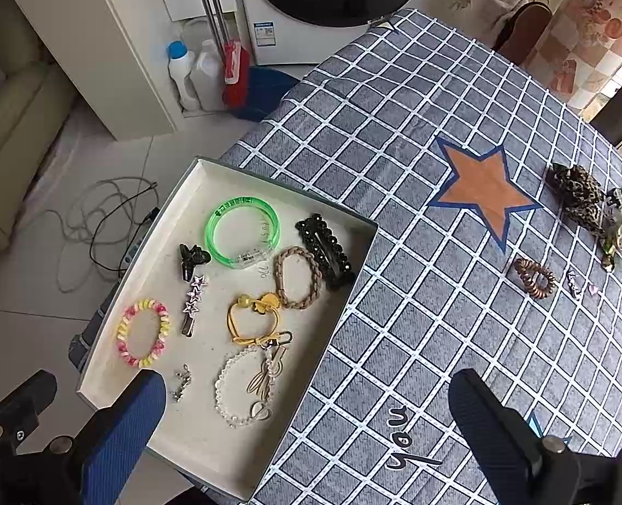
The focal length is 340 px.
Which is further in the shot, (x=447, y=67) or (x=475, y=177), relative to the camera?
(x=447, y=67)

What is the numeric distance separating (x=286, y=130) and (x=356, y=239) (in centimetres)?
16.2

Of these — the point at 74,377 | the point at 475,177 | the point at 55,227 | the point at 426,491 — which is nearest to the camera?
the point at 426,491

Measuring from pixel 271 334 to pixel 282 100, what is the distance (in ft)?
0.959

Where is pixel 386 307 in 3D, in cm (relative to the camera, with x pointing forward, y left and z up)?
(32.8, -7.5, -5.5)

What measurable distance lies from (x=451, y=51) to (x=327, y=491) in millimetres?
648

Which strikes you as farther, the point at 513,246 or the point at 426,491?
the point at 513,246

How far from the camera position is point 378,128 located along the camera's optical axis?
0.400 meters

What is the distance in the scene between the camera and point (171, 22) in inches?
35.65

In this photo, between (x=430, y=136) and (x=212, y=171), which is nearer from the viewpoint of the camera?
(x=212, y=171)

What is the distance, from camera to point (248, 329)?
12.51 inches

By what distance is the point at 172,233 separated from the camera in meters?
0.356

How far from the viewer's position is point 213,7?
73.4 cm

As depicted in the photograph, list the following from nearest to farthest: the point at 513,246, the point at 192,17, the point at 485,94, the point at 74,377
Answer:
the point at 513,246 < the point at 485,94 < the point at 74,377 < the point at 192,17

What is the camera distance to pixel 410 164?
0.380 metres

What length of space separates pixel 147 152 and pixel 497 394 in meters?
1.220

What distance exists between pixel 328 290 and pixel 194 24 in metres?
1.133

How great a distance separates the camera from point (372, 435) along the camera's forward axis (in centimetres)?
28.7

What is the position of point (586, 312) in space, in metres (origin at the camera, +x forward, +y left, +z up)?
(0.318, -0.353, -0.069)

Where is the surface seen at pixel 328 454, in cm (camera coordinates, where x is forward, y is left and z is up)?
(28.1, -1.7, -19.3)

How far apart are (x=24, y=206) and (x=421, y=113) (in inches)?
56.92

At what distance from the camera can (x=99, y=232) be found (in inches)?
38.51

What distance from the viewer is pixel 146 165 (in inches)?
41.55
